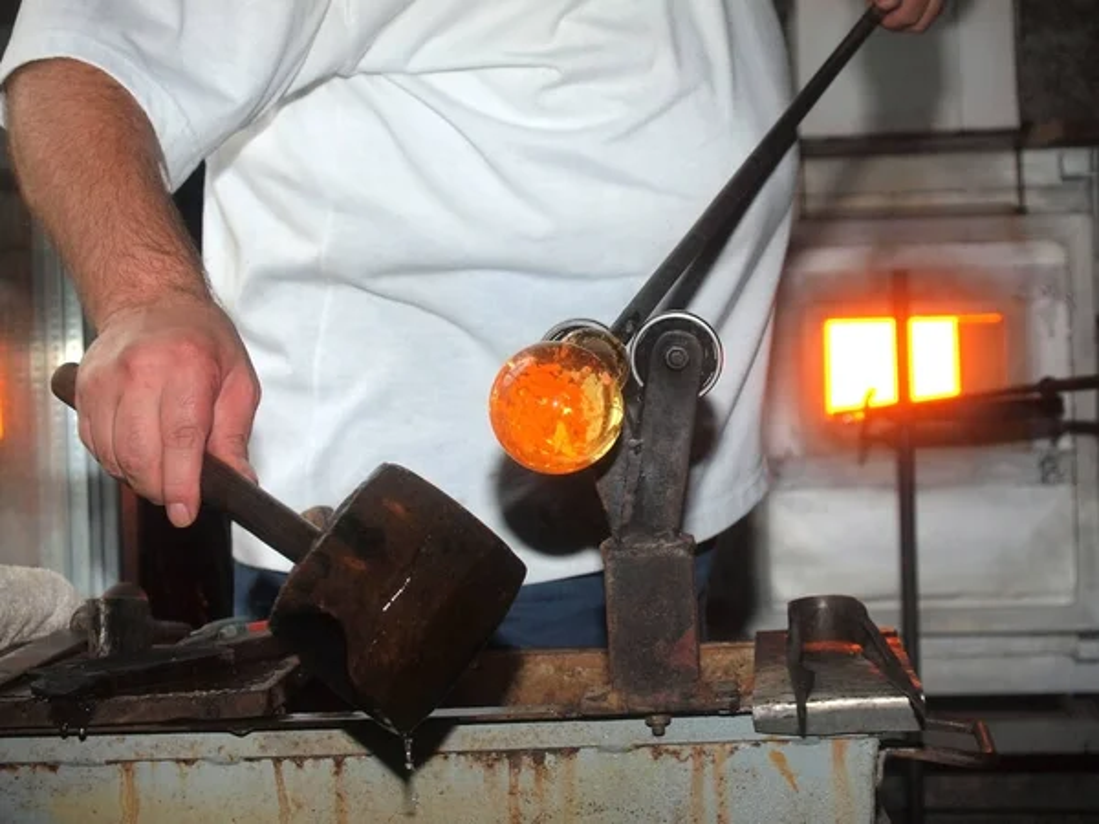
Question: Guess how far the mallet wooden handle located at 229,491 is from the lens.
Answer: 145 cm

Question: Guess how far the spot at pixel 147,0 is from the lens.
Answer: 165 cm

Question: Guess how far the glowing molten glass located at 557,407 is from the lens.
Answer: 144 cm

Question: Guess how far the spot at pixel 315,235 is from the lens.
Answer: 188 cm

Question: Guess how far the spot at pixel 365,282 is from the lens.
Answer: 190 cm

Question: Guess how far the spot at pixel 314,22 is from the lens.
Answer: 174 cm

